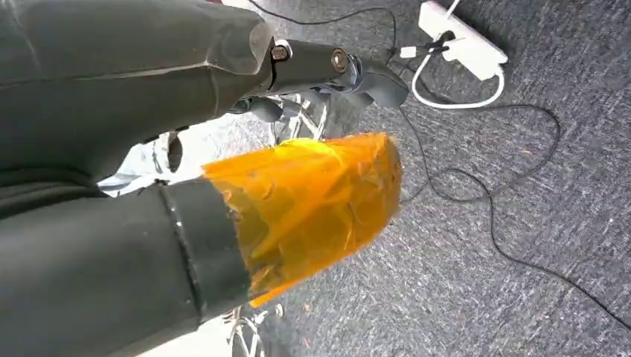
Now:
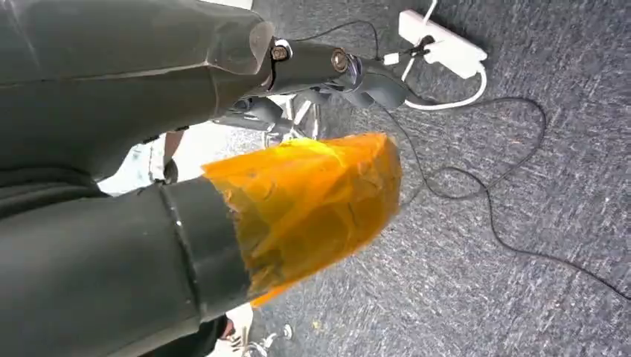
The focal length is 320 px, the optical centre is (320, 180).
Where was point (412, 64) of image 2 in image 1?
[428, 60]
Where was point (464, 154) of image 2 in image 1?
[472, 157]
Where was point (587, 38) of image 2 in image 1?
[615, 51]
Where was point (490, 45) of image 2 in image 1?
[512, 48]
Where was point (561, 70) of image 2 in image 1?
[583, 82]
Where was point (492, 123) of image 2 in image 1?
[504, 129]
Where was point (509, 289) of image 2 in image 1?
[501, 296]
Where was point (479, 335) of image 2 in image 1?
[466, 336]
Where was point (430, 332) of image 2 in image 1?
[418, 327]
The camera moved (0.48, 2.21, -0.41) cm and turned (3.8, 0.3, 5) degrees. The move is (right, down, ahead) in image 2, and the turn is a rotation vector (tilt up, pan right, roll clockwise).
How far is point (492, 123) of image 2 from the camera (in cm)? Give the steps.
Match in image 1: (504, 129)
Lens distortion: small
With the camera's turn undone = (504, 129) rotated by (-3.8, -0.3, -5) degrees = (496, 135)
Disparity in y = 135 − 123 = 12 px
Pixels from centre = 135 − 180 = -45 px
Depth = (focal length × move down − pixels from centre × move ahead) / disparity = (320 × 2.21 − (-45) × (-0.41)) / 12 = (707.2 − 18.45) / 12 = 688.75 / 12 = 57.4 cm
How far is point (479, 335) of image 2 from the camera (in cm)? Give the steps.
Match in image 1: (466, 336)
Lens distortion: small
With the camera's turn undone = (466, 336) rotated by (-3.8, -0.3, -5) degrees = (483, 349)
Disparity in y = 349 − 335 = 14 px
Pixels from centre = 349 − 180 = 169 px
Depth = (focal length × move down − pixels from centre × move ahead) / disparity = (320 × 2.21 − 169 × (-0.41)) / 14 = (707.2 − (-69.29)) / 14 = 776.49 / 14 = 55.5 cm
